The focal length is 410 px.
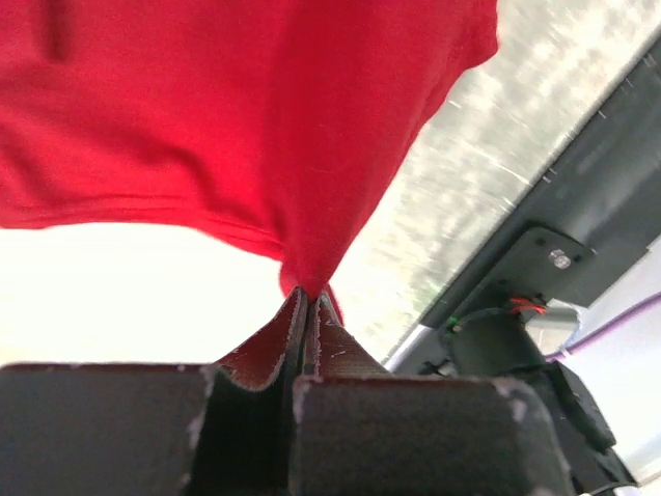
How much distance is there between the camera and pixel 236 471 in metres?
0.05

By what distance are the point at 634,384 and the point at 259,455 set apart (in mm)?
521

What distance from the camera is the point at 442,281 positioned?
31.2 cm

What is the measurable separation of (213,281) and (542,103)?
237mm

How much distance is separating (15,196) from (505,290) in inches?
12.84

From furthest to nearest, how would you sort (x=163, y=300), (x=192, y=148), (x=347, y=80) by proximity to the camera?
(x=163, y=300)
(x=192, y=148)
(x=347, y=80)

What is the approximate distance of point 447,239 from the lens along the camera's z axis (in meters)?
0.29

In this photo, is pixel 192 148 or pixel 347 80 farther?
pixel 192 148

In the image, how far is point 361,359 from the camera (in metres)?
0.08

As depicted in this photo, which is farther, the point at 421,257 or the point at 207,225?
the point at 421,257

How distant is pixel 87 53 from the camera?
0.609ft

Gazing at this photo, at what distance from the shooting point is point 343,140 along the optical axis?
20.7 centimetres

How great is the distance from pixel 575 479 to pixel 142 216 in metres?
0.27

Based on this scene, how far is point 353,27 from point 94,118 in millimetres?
135

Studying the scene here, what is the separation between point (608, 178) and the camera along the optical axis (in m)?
0.27

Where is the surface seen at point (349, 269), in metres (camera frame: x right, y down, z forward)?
(0.013, 0.015, 0.293)

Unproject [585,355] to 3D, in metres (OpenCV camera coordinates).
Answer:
(0.249, 0.105, 0.392)

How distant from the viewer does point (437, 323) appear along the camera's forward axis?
0.34 m

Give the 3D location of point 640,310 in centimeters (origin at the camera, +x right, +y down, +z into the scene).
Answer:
(26.1, 5.3, 33.8)

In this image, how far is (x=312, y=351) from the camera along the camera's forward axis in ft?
0.29

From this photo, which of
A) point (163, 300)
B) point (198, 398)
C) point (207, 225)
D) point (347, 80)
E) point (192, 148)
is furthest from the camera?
point (163, 300)

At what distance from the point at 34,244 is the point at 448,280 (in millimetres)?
284

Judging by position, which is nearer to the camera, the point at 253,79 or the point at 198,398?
the point at 198,398
